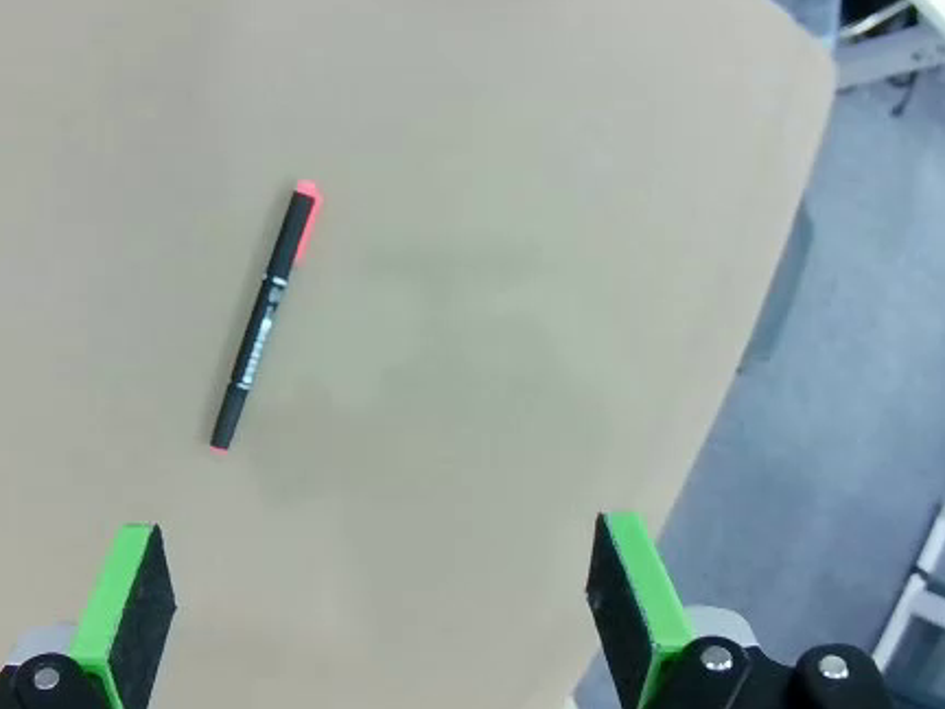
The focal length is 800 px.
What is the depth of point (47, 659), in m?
0.099
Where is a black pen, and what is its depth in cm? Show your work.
Pixel: (296, 226)
Opposite edges: (215, 449), (312, 184)
Apparent size = √((312 − 215)² + (449 − 184)²) = 282 px
Actual size ≈ 13.3 cm
Depth = focal length × actual size / apparent size = 800 × 13.3 / 282 = 37.7 cm
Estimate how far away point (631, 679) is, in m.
0.106
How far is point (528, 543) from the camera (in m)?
0.411
